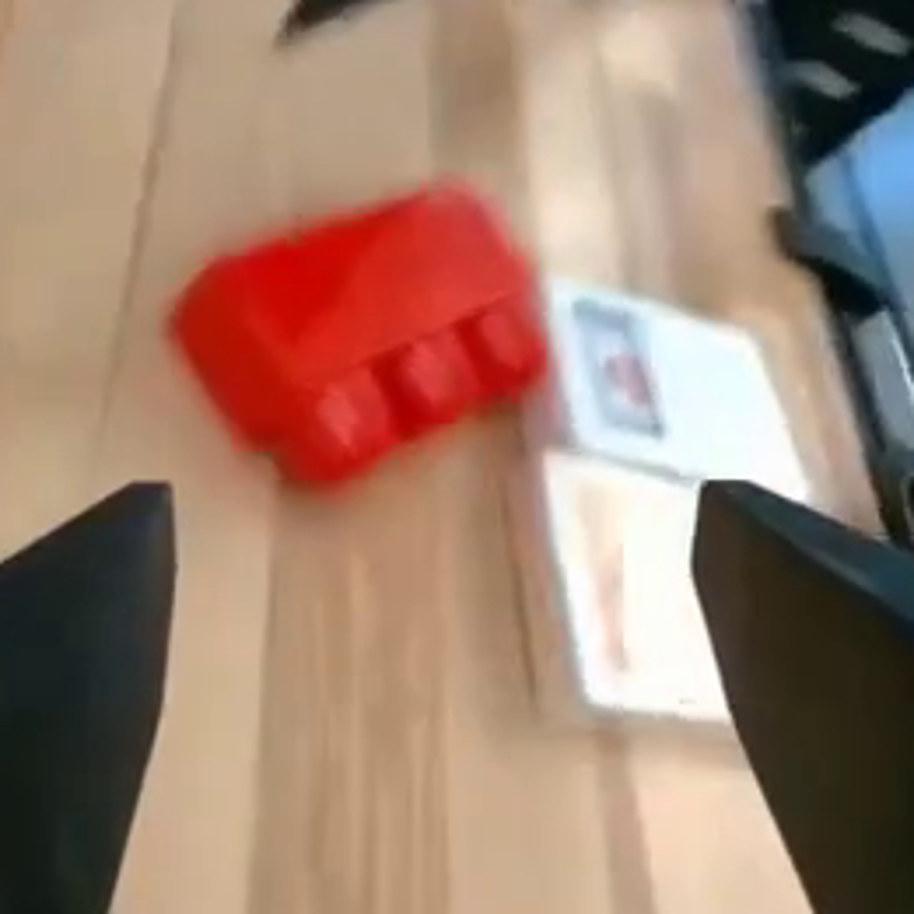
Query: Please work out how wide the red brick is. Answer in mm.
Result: 58
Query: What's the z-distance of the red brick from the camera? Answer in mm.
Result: 267
